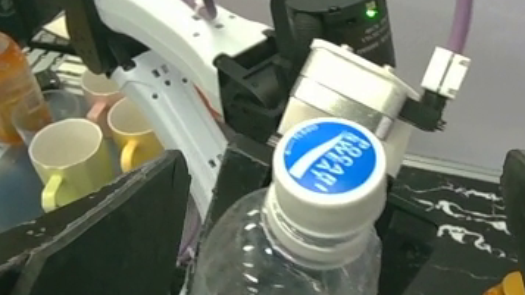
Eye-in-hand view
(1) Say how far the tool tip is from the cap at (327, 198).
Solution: 1.2 centimetres.
